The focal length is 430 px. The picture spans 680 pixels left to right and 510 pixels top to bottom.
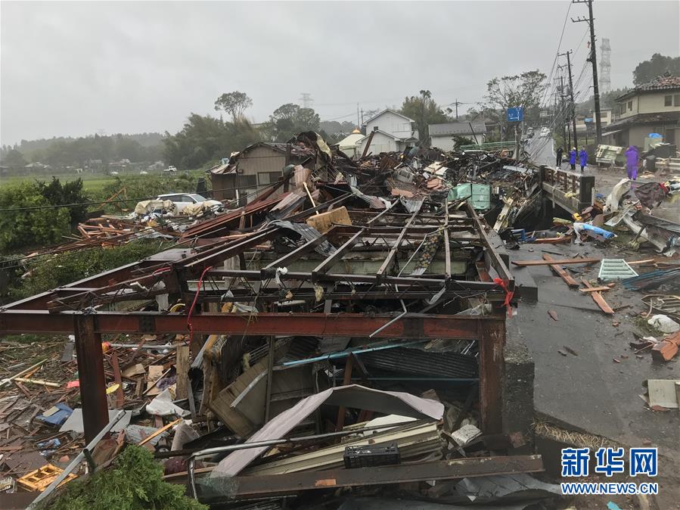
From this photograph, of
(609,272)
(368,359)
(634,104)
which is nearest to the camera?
(368,359)

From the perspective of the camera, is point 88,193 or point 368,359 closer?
point 368,359

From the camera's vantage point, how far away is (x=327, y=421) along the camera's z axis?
17.7 ft

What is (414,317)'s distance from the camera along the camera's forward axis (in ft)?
15.2

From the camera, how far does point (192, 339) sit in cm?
742

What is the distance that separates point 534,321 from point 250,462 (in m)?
5.69

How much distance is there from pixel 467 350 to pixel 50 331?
5.17m

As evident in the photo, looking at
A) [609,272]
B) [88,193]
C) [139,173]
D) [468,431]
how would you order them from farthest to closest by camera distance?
[139,173] → [88,193] → [609,272] → [468,431]

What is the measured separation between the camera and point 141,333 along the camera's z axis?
16.1 ft

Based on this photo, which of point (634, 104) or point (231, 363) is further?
point (634, 104)

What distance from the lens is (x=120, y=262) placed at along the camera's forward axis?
13.1m

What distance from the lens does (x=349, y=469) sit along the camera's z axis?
3705 mm

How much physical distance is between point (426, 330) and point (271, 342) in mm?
2314

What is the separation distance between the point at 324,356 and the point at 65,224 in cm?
1638

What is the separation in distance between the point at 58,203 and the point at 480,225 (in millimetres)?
19010

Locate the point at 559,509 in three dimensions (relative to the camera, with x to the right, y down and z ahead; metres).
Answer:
(2.17, 2.52, 4.27)

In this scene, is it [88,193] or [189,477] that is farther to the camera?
[88,193]

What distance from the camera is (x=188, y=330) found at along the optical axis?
482 cm

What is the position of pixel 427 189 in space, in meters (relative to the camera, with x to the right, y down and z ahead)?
(4.18, -3.11, 20.55)

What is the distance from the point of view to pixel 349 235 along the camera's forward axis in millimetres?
7469

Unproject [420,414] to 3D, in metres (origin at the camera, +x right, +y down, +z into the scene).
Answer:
(0.72, 1.41, 3.81)

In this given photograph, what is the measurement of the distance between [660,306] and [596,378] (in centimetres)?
297

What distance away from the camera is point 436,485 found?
4148 mm
